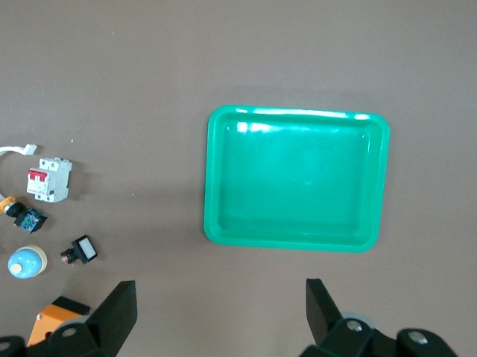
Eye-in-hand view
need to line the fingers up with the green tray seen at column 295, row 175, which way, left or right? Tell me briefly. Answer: Easy: right.
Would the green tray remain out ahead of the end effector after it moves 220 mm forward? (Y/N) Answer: Y
